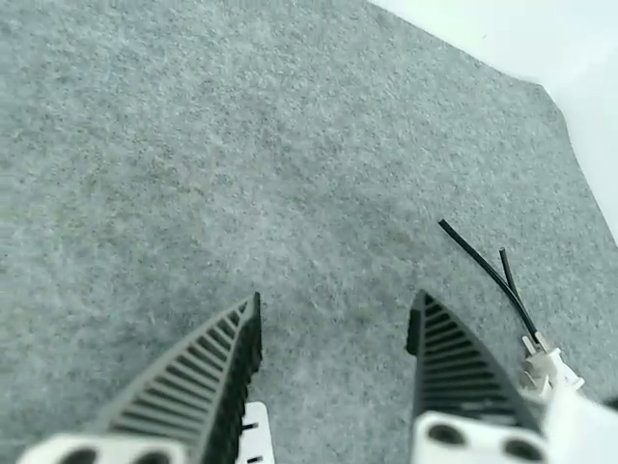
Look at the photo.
Which is closest to the camera between the spot at pixel (560,245) and the spot at pixel (19,288)?
A: the spot at pixel (560,245)
B: the spot at pixel (19,288)
B

Which is closer: the spot at pixel (203,240), the spot at pixel (495,221)?
A: the spot at pixel (203,240)
B: the spot at pixel (495,221)
A

How far away does the spot at pixel (519,435) sit from the point where this was shot?
A: 15 cm
B: 7 cm
C: 4 cm
D: 30 cm
B

How long would a straight line from the spot at pixel (19,288) to the spot at pixel (519,435) be?
A: 15 cm
B: 25 cm
A

Estimate depth: the spot at pixel (55,385).
A: 15 cm
B: 9 cm
A

